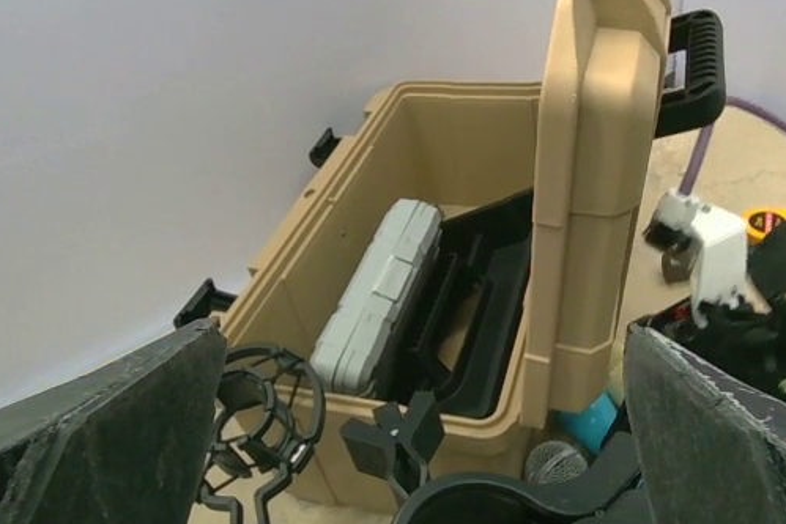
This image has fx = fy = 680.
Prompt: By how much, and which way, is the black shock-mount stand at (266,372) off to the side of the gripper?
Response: 11.0 centimetres to the left

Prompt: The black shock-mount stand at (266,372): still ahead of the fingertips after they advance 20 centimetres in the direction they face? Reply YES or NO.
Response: NO

